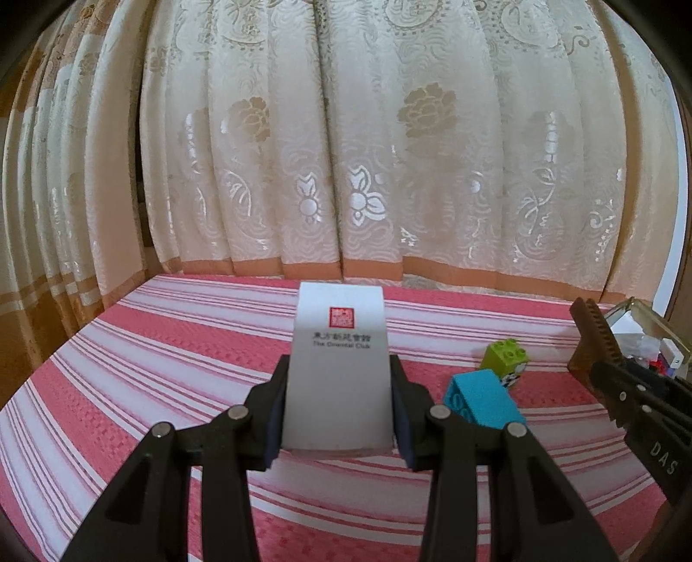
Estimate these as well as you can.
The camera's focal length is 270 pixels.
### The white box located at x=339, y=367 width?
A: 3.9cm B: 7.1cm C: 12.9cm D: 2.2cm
A

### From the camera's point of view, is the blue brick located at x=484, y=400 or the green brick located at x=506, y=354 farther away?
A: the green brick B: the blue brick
A

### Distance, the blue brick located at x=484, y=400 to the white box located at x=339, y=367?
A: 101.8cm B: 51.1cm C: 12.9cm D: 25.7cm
C

